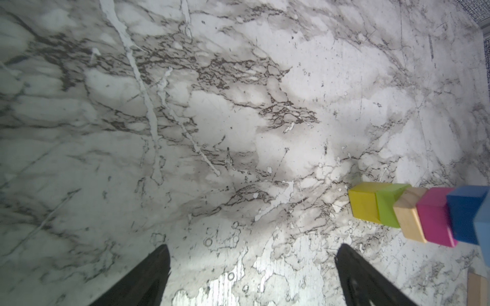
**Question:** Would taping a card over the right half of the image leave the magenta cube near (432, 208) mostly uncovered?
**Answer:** No.

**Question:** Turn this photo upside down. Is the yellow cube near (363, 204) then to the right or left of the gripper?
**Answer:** Left.

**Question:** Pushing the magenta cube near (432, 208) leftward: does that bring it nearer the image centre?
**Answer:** Yes.

